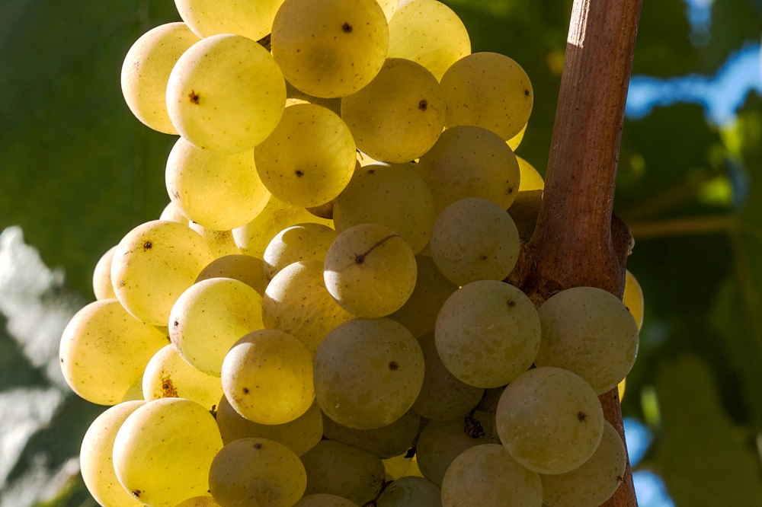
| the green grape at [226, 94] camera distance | 15 centimetres |
